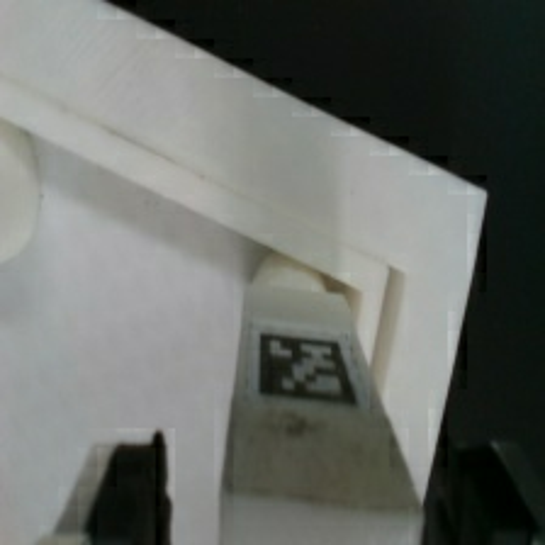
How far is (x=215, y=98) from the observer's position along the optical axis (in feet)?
0.380

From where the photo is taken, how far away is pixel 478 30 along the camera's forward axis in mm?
139

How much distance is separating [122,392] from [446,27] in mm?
147

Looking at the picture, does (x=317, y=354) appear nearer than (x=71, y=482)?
Yes

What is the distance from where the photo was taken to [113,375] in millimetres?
156

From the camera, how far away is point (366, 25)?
0.139m

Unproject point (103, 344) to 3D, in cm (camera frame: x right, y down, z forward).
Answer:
(-6.9, 1.7, 15.5)

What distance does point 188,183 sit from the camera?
0.392ft

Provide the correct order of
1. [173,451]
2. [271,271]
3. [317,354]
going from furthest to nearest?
[173,451], [271,271], [317,354]

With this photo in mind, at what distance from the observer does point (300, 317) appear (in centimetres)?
10.6

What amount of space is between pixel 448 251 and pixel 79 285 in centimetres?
13.6

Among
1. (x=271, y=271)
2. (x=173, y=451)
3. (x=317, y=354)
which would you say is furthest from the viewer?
(x=173, y=451)

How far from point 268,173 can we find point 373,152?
32 millimetres

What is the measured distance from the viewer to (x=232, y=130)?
11.7 centimetres

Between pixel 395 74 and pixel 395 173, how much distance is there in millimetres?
34

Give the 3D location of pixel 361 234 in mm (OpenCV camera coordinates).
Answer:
(27, -6, 120)

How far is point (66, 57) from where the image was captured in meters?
0.115

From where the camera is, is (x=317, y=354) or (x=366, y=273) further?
(x=366, y=273)

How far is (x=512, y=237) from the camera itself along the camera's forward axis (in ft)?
0.484

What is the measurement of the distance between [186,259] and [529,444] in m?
0.146

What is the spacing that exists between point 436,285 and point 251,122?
0.065 metres

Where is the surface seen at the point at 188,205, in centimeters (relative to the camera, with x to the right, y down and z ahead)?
(-2.8, -1.1, 12.0)

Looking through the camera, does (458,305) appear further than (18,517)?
No
